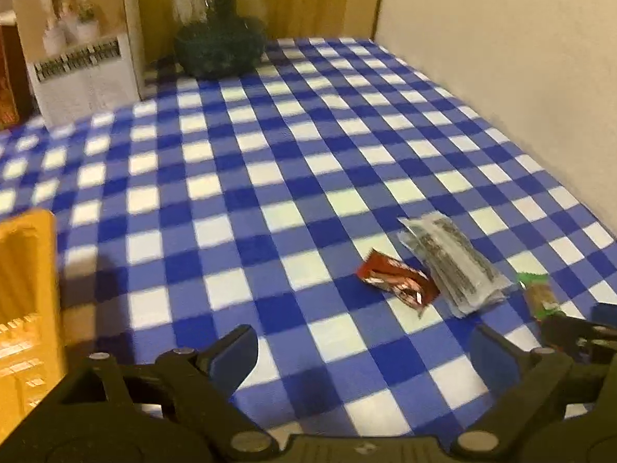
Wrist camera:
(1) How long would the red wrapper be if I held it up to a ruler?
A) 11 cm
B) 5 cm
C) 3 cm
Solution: B)
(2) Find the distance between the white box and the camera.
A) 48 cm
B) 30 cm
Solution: B)
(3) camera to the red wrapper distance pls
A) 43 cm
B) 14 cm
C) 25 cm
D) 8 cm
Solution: C)
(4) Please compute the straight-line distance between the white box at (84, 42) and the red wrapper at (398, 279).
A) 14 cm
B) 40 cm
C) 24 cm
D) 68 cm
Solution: B)
